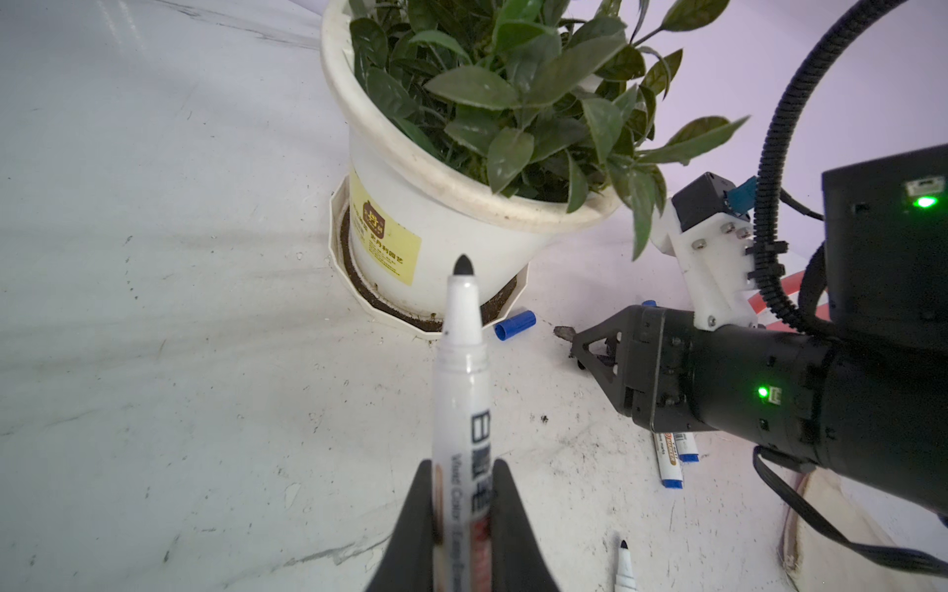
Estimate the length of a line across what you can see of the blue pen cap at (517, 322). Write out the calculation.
True span ≈ 3.5 cm
Opposite edges: (496, 334), (534, 314)
Span in the image = √((534 - 496)² + (334 - 314)²) = 43 px
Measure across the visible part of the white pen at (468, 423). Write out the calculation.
True span ≈ 1.2 cm
Opposite edges: (434, 423), (490, 423)
Span in the image = 490 - 434 = 56 px
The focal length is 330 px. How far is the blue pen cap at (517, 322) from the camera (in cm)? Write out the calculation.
Depth = focal length × true span / span in the image = 330 × 3.5 / 43 = 26.9 cm
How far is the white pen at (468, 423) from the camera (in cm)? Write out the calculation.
Depth = focal length × true span / span in the image = 330 × 1.2 / 56 = 7.1 cm
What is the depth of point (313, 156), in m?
0.28
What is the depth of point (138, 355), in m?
0.18
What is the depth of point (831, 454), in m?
0.14
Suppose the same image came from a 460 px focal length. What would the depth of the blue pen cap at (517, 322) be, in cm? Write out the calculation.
Depth = focal length × true span / span in the image = 460 × 3.5 / 43 = 37.4 cm
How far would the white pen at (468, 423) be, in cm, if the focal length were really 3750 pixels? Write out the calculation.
Depth = focal length × true span / span in the image = 3750 × 1.2 / 56 = 80.4 cm
